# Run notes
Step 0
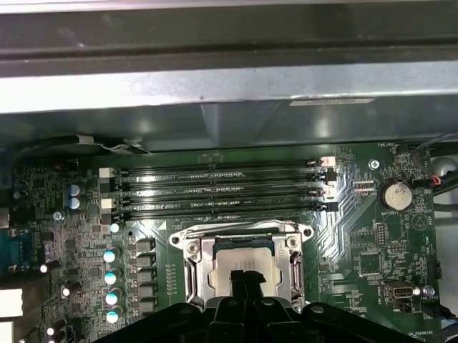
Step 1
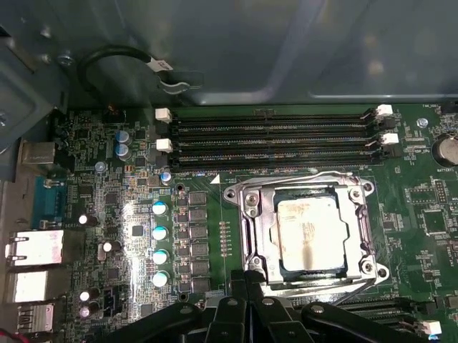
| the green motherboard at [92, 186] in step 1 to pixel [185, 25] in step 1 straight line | 4.4 in. |
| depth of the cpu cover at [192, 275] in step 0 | 7.8 in. |
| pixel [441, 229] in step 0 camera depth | 8.8 in. |
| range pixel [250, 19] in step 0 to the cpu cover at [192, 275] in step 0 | 7.0 in. |
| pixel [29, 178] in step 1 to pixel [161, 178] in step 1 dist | 2.9 in. |
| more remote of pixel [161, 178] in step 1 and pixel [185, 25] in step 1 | Pixel [161, 178] in step 1. |
